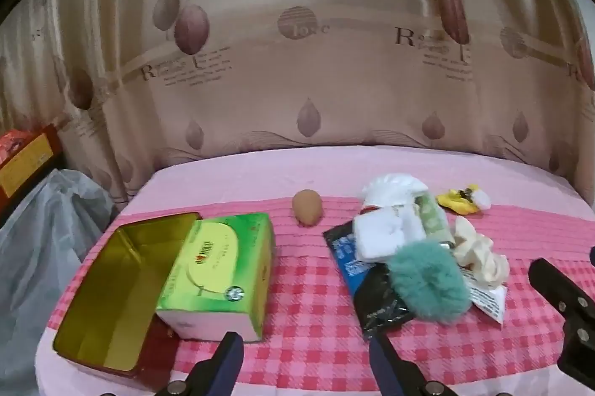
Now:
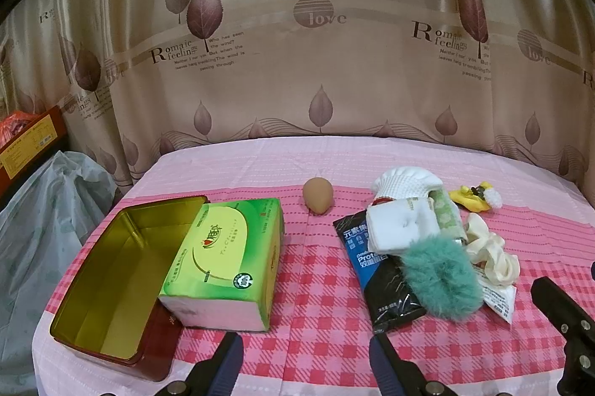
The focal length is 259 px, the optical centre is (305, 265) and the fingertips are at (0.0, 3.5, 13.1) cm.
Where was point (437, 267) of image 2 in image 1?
[423, 272]
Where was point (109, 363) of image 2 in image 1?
[111, 376]
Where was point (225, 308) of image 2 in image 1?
[219, 320]
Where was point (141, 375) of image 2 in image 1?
[142, 387]
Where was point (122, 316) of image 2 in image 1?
[122, 330]
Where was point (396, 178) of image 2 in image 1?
[382, 186]
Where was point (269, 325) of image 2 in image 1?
[262, 335]
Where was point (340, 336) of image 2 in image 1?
[331, 343]
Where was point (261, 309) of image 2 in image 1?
[254, 321]
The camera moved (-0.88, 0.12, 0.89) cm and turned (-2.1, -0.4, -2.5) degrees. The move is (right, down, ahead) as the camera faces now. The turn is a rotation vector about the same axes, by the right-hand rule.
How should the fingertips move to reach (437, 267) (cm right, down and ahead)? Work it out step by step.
Match in image 1: (423, 272)
Lens distortion: too large to triangulate
Depth ≈ 21.2 cm
Right of the camera ≈ 11.9 cm
Down from the camera ≈ 0.2 cm
From the fingertips = (right, down, depth) − fingertips = (11.9, 0.2, 21.2) − (0.0, 3.5, 13.1) = (11.9, -3.3, 8.1) cm
Between the fingers? no
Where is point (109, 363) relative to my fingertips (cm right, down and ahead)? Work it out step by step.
Match in image 1: (111, 376)
Lens distortion: too large to triangulate
Depth ≈ 18.5 cm
Right of the camera ≈ -19.2 cm
Down from the camera ≈ 9.6 cm
From the fingertips = (right, down, depth) − fingertips = (-19.2, 9.6, 18.5) − (0.0, 3.5, 13.1) = (-19.2, 6.1, 5.4) cm
Between the fingers? no
